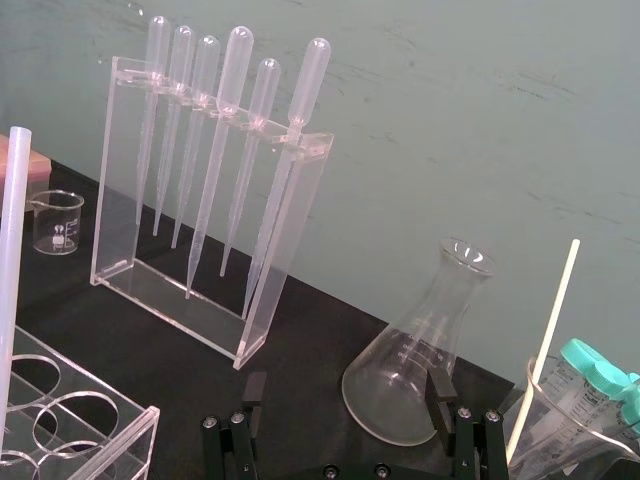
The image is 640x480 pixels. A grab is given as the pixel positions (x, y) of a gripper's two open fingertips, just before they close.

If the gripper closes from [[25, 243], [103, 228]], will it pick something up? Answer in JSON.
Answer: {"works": true}

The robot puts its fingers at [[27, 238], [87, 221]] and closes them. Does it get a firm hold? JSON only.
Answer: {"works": true}

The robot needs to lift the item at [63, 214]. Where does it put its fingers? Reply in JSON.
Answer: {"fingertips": [[17, 226], [94, 229]]}

